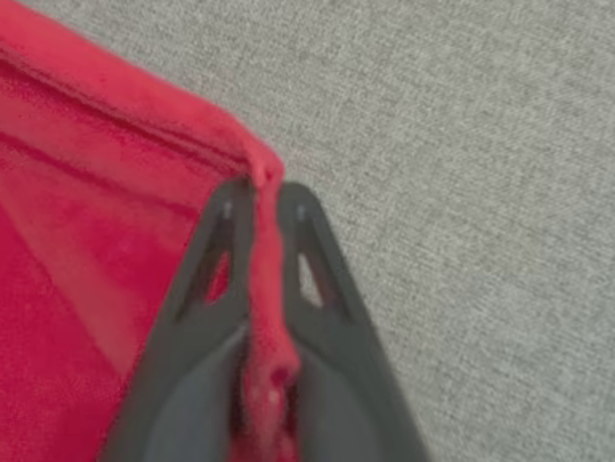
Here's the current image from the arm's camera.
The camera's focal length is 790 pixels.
What's the camera's distance to point 333,40?
Options: 12.3 inches | 7.4 inches
Answer:
7.4 inches
Guess how far point 588,376 is from the lens.
Options: 7.1 inches | 14.1 inches
Answer:
7.1 inches
Please estimate how far point 345,111 lies from point 588,376.
Options: 1.5 inches | 3.1 inches | 6.4 inches
Answer:
3.1 inches
